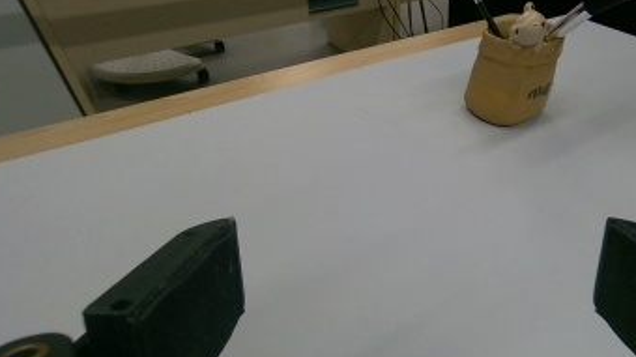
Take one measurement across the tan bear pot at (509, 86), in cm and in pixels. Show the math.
Physical span ≈ 7.1 cm
Opposite edges: (497, 125), (520, 48)
Apparent span = √((520 − 497)² + (125 − 48)²) = 80 px
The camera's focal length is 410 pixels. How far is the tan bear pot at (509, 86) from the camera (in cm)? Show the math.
Depth = focal length × physical span ÷ apparent span = 410 × 7.1 ÷ 80 = 36.4 cm
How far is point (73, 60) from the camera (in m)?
1.188
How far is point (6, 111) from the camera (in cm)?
113.4
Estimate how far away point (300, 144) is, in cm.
36.9
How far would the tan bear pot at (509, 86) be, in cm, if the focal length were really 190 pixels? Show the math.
Depth = focal length × physical span ÷ apparent span = 190 × 7.1 ÷ 80 = 16.9 cm
